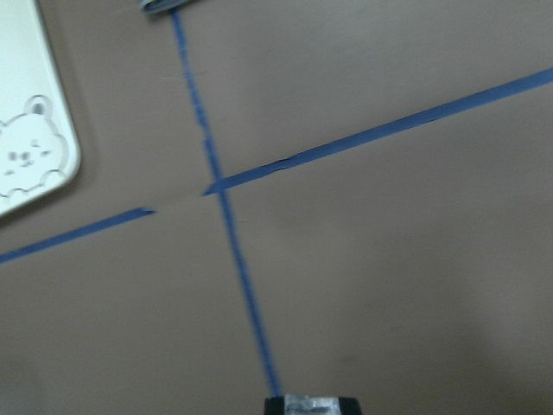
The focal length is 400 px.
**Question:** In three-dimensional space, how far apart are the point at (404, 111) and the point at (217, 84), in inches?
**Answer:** ~6.8 in

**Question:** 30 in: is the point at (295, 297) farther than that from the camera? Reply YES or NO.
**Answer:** NO

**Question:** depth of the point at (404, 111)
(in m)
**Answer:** Approximately 0.320 m.

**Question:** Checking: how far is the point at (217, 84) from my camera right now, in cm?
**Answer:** Looks like 37.7 cm.

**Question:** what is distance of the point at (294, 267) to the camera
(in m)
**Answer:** Looks like 0.351 m.

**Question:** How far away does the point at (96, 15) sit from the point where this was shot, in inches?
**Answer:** It's 16.7 in away.

